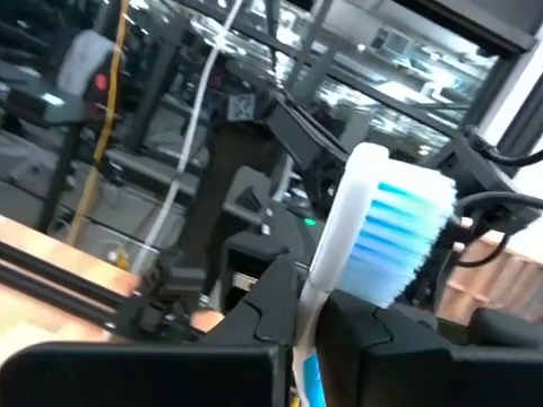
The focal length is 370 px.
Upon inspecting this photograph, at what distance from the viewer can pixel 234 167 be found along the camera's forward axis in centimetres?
52.9

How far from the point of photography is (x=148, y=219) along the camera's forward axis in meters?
3.00

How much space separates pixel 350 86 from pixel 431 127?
86.4 centimetres

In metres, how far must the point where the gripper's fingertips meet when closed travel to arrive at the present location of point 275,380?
0.07

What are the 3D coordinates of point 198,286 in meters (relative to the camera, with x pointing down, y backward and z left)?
(0.132, -0.579, 0.116)

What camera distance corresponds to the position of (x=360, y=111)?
3.54m

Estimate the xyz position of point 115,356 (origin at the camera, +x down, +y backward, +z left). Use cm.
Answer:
(1.5, -3.4, 1.5)

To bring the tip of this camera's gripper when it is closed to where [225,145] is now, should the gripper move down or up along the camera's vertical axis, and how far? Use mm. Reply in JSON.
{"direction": "up", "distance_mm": 101}

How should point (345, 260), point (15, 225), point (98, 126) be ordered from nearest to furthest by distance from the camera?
point (345, 260) < point (15, 225) < point (98, 126)

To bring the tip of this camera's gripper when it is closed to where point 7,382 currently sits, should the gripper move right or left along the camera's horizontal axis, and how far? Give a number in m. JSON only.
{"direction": "left", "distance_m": 0.034}

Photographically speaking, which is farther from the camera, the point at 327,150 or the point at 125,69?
the point at 125,69

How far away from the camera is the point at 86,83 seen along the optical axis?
273.2cm

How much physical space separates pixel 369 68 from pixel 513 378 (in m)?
3.62

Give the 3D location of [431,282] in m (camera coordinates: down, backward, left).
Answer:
(0.052, -0.242, -0.106)

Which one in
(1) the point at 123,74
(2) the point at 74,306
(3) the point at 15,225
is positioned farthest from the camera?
(1) the point at 123,74

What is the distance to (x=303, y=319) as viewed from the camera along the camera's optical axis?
0.09 meters

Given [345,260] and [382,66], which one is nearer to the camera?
[345,260]

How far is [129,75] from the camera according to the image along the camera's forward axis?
288.2cm

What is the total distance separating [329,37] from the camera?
326.2 cm

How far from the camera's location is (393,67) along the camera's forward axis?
3.29 metres

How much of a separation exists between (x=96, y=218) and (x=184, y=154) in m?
1.95

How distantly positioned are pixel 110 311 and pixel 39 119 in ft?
4.83

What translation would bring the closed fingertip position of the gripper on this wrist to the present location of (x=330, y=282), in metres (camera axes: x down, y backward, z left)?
(-0.003, 0.031, -0.005)

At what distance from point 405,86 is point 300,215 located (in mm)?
2404

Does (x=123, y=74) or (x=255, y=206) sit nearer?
(x=255, y=206)

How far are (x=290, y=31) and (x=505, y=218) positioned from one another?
10.749ft

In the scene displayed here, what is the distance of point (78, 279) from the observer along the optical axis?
0.66 m
